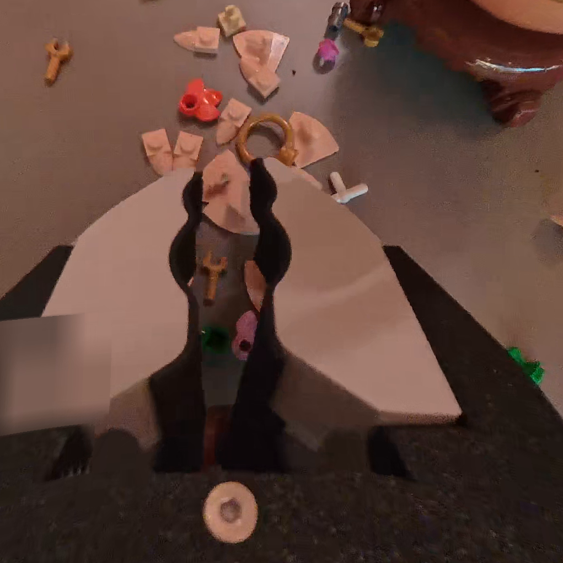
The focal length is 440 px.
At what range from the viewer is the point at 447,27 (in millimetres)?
129

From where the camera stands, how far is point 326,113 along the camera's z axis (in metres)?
0.149

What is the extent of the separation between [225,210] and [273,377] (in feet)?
0.256

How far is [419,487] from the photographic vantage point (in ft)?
0.193

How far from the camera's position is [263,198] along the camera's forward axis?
11.5 centimetres

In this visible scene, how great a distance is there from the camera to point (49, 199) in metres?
0.135

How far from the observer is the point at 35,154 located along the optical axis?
0.134m

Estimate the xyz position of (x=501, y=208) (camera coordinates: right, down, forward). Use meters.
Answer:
(0.072, -0.027, 0.156)

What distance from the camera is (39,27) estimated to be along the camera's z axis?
0.135 meters

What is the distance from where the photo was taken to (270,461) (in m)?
0.142

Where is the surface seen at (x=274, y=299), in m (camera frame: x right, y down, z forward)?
(-0.002, 0.002, 0.083)

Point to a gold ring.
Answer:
[263,134]

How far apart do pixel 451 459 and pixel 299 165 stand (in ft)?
0.336
